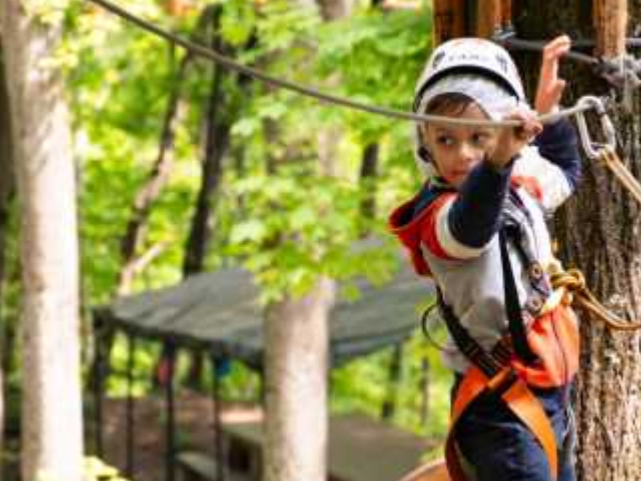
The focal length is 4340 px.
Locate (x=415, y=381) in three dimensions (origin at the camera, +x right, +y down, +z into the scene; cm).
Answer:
(147, 219, 6740)

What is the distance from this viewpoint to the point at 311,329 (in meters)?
31.9

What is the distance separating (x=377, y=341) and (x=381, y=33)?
10959mm

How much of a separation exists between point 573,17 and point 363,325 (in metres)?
26.7

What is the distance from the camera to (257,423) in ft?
159

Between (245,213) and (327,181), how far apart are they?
2.32m

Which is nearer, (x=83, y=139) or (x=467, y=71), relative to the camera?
(x=467, y=71)

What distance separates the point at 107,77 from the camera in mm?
40428

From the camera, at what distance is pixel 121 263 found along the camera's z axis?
55016 millimetres

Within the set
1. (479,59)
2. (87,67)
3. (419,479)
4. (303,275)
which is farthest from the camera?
(87,67)

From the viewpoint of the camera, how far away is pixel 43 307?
98.2 ft

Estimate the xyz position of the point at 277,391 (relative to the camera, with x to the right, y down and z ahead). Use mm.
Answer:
(-317, 1111, 31947)

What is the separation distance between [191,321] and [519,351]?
30968 millimetres

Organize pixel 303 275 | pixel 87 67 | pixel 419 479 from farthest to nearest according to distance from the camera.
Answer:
pixel 87 67 > pixel 303 275 > pixel 419 479

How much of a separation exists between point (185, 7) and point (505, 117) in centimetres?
1879

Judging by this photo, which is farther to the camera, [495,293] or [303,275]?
[303,275]

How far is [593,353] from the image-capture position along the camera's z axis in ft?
35.0

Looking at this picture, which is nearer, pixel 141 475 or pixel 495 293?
pixel 495 293

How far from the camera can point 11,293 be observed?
165 ft

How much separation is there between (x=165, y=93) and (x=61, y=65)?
21096 mm

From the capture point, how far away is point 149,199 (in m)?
50.1

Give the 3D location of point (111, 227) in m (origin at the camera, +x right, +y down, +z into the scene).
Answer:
(-2.71, -0.17, 56.44)

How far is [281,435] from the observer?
3189cm
